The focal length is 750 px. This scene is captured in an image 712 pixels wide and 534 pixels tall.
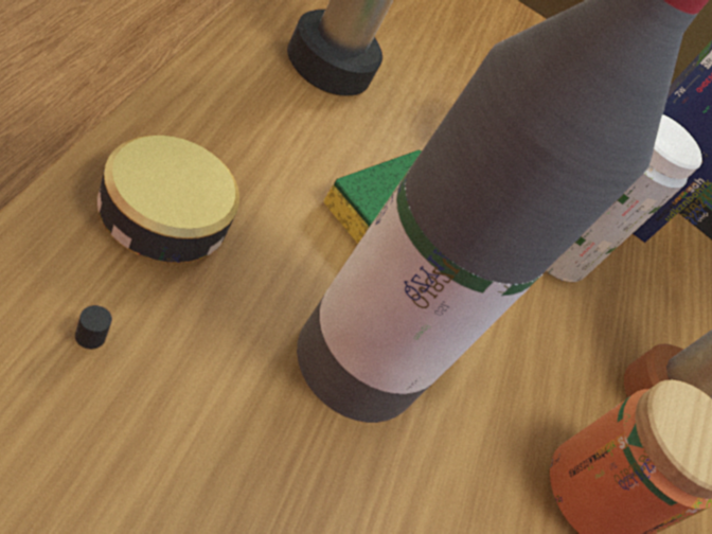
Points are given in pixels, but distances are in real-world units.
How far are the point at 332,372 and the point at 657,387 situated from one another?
19.7 cm

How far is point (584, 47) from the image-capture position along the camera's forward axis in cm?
29.4

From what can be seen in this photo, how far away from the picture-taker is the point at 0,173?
49.51 inches

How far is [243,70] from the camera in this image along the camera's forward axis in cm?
62.9

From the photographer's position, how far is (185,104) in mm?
576

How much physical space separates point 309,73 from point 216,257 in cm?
22.2

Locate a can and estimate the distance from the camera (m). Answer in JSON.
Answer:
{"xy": [166, 198], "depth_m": 0.466}

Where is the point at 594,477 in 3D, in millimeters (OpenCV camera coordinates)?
(148, 130, 460)

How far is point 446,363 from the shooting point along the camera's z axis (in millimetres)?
430

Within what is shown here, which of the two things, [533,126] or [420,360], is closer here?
[533,126]

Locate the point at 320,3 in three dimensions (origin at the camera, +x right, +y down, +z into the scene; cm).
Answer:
(-3.5, -25.9, 74.1)

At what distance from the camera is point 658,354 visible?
0.577 meters

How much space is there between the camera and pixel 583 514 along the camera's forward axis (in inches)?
18.59

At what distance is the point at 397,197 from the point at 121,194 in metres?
0.177

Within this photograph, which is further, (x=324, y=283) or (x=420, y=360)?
(x=324, y=283)

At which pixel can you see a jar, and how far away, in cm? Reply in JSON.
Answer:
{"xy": [647, 463], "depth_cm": 43.1}

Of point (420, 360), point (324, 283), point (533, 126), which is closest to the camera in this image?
point (533, 126)

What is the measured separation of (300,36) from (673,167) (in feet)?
1.050

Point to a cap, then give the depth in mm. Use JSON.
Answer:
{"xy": [93, 326], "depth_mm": 412}

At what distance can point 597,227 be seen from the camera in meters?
0.584
